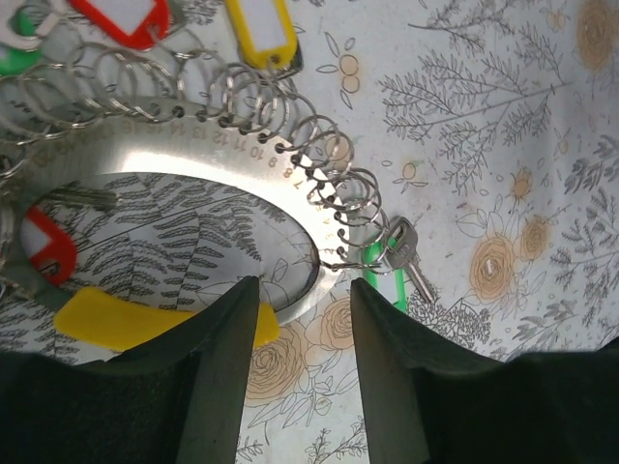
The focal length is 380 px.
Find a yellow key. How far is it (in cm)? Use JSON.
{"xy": [263, 26], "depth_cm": 14.5}
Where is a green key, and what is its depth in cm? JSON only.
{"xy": [15, 62], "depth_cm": 11.3}
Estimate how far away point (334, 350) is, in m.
0.180
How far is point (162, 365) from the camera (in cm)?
6.5
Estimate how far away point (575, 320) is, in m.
0.276
